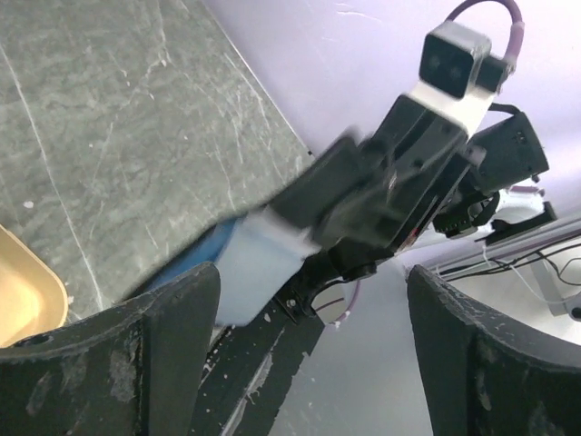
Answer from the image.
Query: Moving forward 0.1 m along where it's aimed, does the hand stay short of the tan tray located at x=4, y=291? (Y/N)
Result: N
Query: Does reaching the tan tray located at x=4, y=291 mean moving the hand left or right?
Result: left
